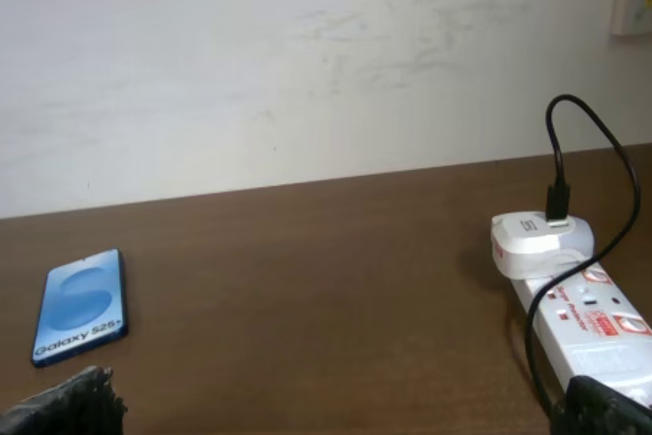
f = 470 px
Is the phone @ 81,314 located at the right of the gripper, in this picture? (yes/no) no
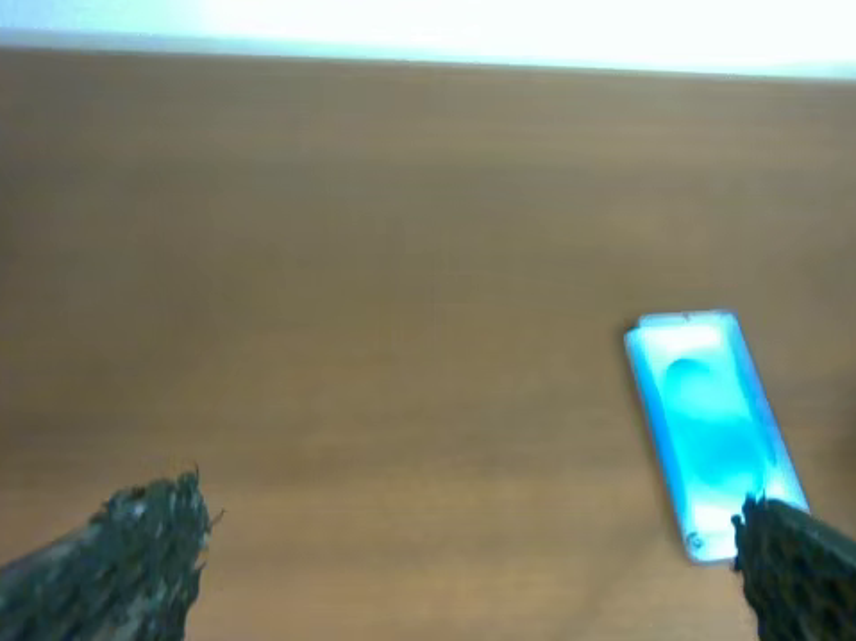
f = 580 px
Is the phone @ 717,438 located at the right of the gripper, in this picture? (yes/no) yes
